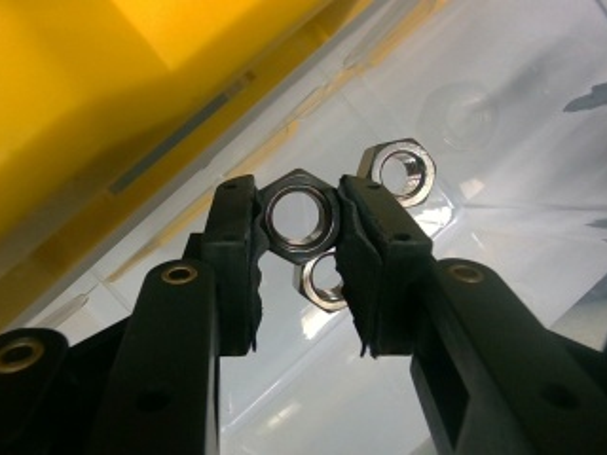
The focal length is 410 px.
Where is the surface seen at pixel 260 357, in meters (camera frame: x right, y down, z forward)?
(-0.038, 0.114, 0.359)

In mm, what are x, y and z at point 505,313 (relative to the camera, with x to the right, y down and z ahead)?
(32, 14, 69)

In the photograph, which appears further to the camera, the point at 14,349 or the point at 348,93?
the point at 348,93

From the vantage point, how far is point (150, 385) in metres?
0.05

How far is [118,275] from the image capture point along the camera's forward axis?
1.084ft

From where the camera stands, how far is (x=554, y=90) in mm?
398

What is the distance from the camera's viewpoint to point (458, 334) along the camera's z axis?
6.6cm

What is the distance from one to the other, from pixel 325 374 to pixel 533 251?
22.7cm

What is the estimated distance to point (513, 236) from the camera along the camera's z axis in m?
0.40

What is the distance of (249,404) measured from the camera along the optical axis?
1.179 feet

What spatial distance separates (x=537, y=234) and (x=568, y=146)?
0.09m

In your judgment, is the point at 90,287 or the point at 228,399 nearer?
the point at 90,287

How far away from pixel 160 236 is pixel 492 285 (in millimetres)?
293

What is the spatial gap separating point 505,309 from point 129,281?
320 millimetres

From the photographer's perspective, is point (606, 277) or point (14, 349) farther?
point (606, 277)

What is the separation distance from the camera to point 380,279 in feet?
0.28

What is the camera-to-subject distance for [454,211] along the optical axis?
387 millimetres

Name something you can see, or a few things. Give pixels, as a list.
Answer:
- steel hex nut (300, 213)
